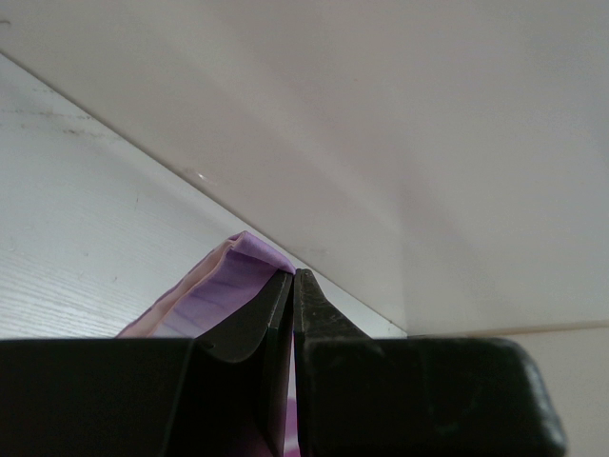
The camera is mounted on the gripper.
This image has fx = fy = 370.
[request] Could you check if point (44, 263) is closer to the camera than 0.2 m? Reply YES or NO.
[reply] NO
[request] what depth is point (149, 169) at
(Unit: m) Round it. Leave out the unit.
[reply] 0.46
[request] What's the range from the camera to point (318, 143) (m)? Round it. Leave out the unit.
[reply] 0.41
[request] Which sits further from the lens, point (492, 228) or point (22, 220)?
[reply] point (492, 228)
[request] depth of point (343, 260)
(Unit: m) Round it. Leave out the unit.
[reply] 0.65
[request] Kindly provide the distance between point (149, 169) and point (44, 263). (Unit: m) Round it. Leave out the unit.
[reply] 0.16
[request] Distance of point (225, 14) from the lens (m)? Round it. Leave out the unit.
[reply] 0.29
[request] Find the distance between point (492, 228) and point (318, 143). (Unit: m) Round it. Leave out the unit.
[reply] 0.28
